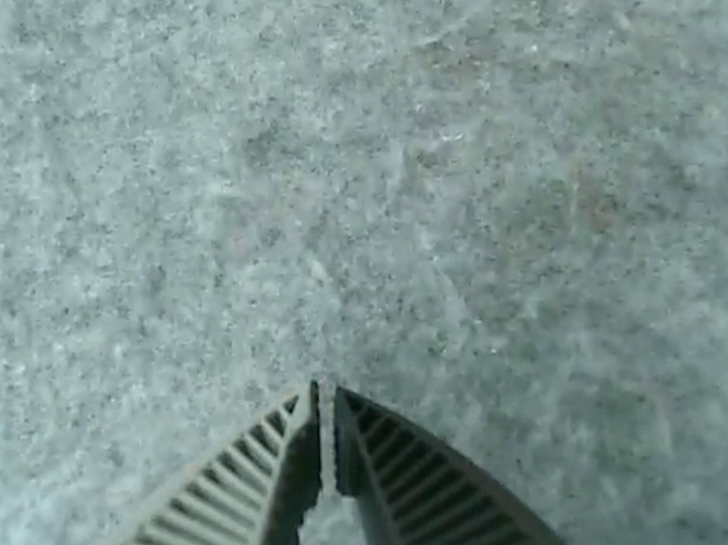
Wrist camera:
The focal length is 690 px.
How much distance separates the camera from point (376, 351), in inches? Roughly 6.0 in.
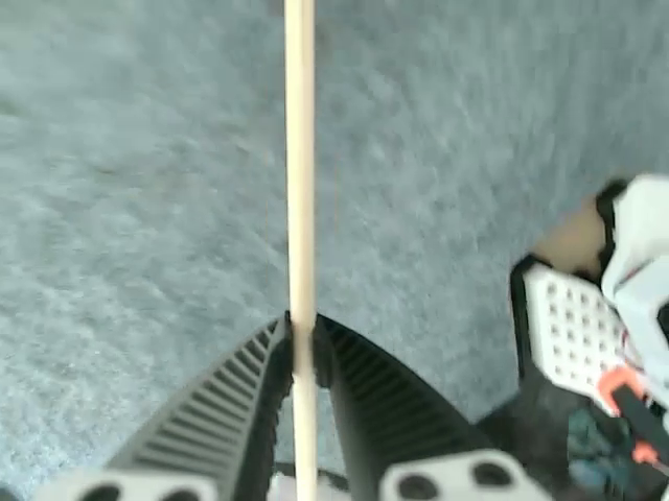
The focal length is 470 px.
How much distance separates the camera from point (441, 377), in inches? Roughly 9.7 in.
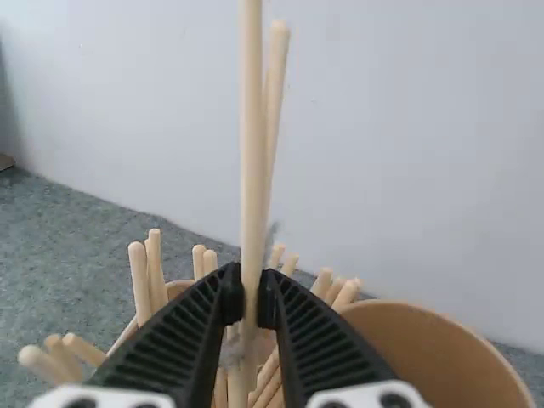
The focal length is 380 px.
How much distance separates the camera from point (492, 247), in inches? Roughly 14.5 in.
